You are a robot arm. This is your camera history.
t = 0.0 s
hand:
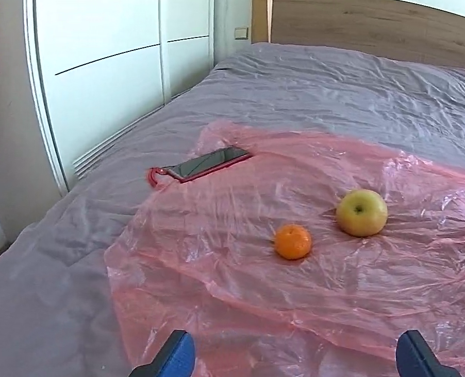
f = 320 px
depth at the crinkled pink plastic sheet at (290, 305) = 12.1 inches
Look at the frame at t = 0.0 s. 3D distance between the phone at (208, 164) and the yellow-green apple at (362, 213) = 12.7 inches
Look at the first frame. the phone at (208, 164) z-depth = 24.3 inches
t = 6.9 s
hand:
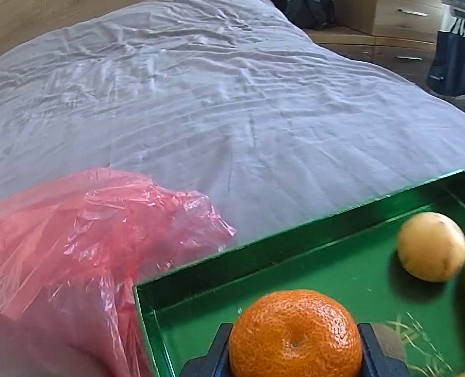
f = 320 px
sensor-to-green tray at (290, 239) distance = 8.3 inches
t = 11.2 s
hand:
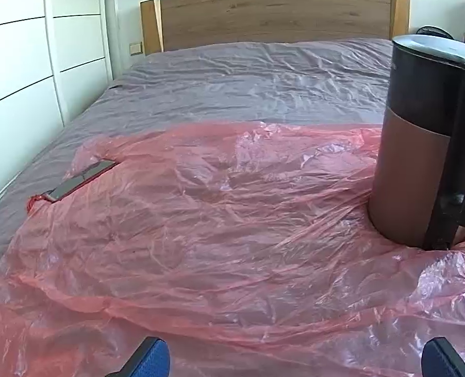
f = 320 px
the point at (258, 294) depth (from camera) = 10.9 inches
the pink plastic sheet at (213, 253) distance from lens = 13.3 inches
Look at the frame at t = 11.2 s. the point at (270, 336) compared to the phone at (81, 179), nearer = the point at (270, 336)
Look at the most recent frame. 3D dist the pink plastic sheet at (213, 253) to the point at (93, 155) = 18.7 inches
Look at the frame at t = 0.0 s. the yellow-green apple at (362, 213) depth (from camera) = 15.4 inches
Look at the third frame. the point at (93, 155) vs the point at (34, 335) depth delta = 16.3 inches
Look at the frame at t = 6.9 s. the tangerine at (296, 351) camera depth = 3.2 inches
